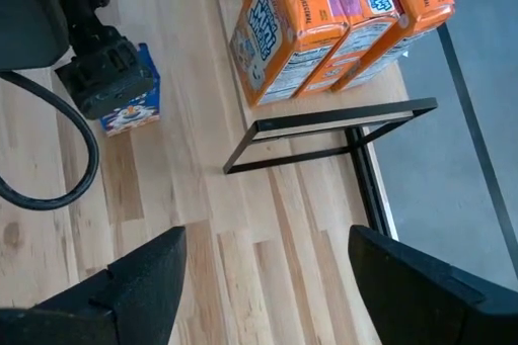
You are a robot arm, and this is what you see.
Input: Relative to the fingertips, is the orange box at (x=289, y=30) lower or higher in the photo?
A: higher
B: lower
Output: A: higher
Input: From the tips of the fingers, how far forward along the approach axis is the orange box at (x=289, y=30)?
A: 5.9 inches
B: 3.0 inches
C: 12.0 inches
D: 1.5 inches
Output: A: 5.9 inches
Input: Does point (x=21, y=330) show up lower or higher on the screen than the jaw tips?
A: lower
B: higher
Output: A: lower
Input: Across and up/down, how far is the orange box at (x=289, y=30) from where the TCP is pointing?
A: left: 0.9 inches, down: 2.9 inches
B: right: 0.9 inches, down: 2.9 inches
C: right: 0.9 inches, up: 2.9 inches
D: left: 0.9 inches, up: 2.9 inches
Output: C: right: 0.9 inches, up: 2.9 inches
